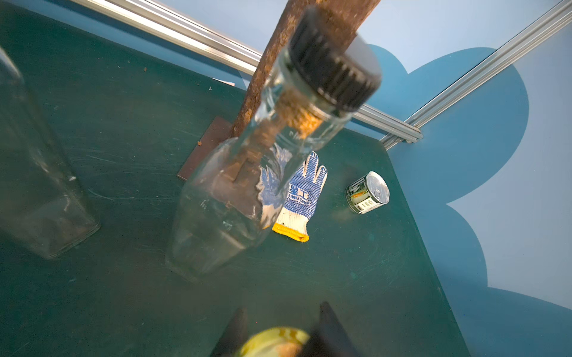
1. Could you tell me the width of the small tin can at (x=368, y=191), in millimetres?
About 91 millimetres.
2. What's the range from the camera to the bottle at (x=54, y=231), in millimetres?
About 200 millimetres.
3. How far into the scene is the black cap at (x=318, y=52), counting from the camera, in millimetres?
About 49 millimetres.
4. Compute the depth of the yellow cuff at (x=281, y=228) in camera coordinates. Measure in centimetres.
About 32.8 centimetres.
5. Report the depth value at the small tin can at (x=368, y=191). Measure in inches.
About 16.4 inches.
